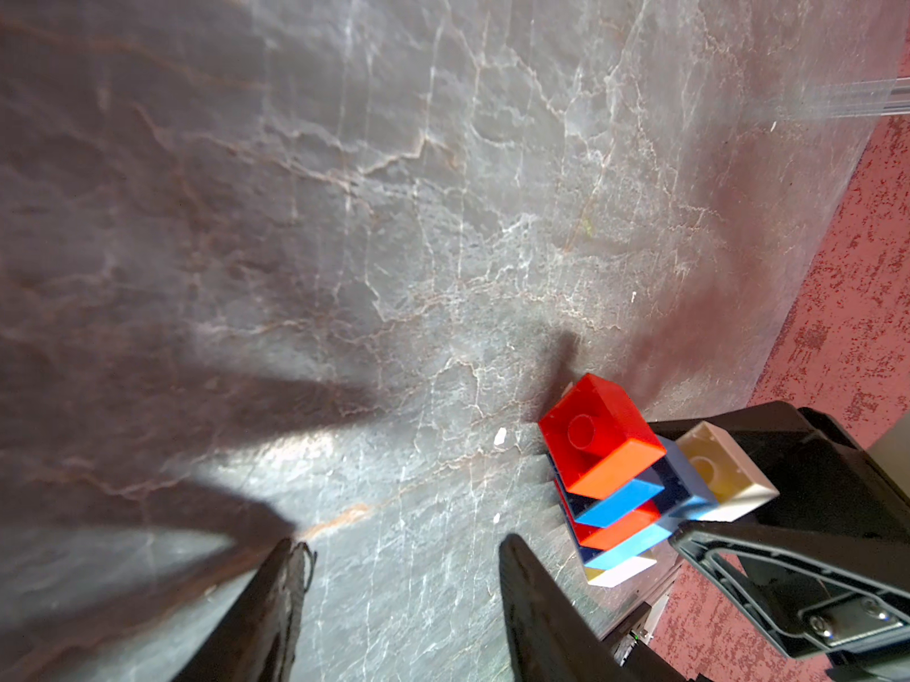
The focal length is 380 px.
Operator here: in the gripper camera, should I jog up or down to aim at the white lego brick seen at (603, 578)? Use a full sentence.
In my own camera frame, to point at the white lego brick seen at (603, 578) I have to go down.
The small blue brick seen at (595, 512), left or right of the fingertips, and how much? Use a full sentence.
Measured sideways from the fingers, the position of the small blue brick seen at (595, 512) is 0.079 m to the right.
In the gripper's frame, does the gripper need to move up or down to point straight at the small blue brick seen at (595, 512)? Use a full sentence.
In the gripper's own frame, the vertical direction toward the small blue brick seen at (595, 512) is down.
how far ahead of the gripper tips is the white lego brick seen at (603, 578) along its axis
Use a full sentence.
In the pointing direction, the distance still to close between the jaws and the white lego brick seen at (603, 578) is 0.055 m.
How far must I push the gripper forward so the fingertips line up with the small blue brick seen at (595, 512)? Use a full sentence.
Measured along the approach axis, the fingertips are short of the small blue brick seen at (595, 512) by 0.047 m.
